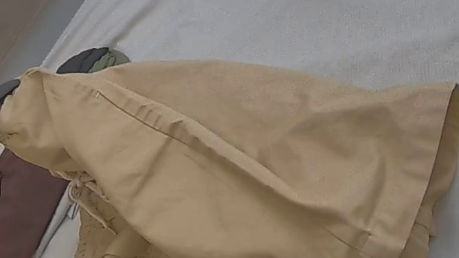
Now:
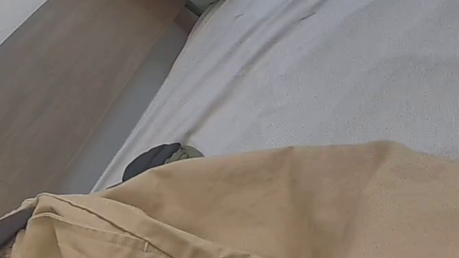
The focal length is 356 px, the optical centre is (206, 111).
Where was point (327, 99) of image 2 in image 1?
[235, 17]
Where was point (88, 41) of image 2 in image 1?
out of view
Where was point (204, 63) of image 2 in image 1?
out of view
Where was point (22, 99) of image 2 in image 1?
out of view
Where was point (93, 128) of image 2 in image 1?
[22, 32]
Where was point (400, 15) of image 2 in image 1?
out of view
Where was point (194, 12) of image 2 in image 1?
out of view
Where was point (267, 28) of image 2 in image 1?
out of view
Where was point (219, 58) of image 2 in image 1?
out of view
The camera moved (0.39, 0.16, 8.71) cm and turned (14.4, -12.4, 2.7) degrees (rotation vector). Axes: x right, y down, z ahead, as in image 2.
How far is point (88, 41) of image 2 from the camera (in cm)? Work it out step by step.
Same point in image 1: out of view, so can't triangulate
Estimated depth ≈ 115.5 cm
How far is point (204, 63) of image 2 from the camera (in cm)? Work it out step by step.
Same point in image 1: out of view, so can't triangulate
Estimated depth ≈ 91.1 cm
